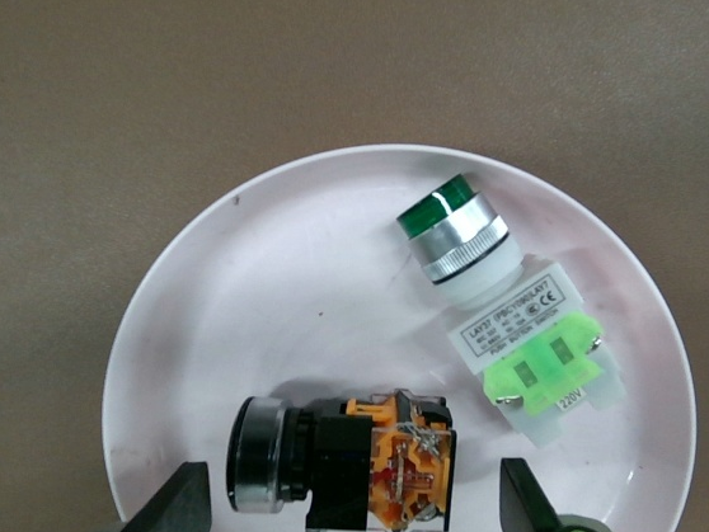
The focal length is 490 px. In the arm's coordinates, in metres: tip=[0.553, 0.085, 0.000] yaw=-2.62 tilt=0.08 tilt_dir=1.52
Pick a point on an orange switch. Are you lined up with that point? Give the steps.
Orange switch: pixel (360, 464)
Where the gripper would land: (358, 470)
Error right in the picture ≈ 0.004 m
Error up in the picture ≈ 0.013 m
Picture right, in the arm's axes = (cos(yaw), sin(yaw)) = (cos(-2.62), sin(-2.62)) = (-0.867, -0.498)
Picture up, in the arm's axes = (-sin(yaw), cos(yaw)) = (0.498, -0.867)
Move = error right · picture right + error up · picture up = 0.004 · (-0.867, -0.498) + 0.013 · (0.498, -0.867) = (0.003, -0.013) m
Goal = tip + move = (0.553, 0.085) + (0.003, -0.013) = (0.556, 0.072) m
Distance to move = √(0.003² + (-0.013)²) = 0.013 m
Lined up (within 0.02 m)? 0.013 < 0.02, so yes
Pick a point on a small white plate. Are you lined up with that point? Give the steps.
Small white plate: pixel (296, 268)
Where the gripper would land: (358, 470)
Error right in the picture ≈ -0.019 m
Error up in the picture ≈ 0.067 m
Picture right, in the arm's axes = (cos(yaw), sin(yaw)) = (cos(-2.62), sin(-2.62)) = (-0.867, -0.498)
Picture up, in the arm's axes = (-sin(yaw), cos(yaw)) = (0.498, -0.867)
Move = error right · picture right + error up · picture up = -0.019 · (-0.867, -0.498) + 0.067 · (0.498, -0.867) = (0.050, -0.049) m
Goal = tip + move = (0.553, 0.085) + (0.050, -0.049) = (0.603, 0.036) m
Distance to move = √(0.050² + (-0.049)²) = 0.070 m
Lined up (within 0.02 m)? 0.070 ≥ 0.02, so no
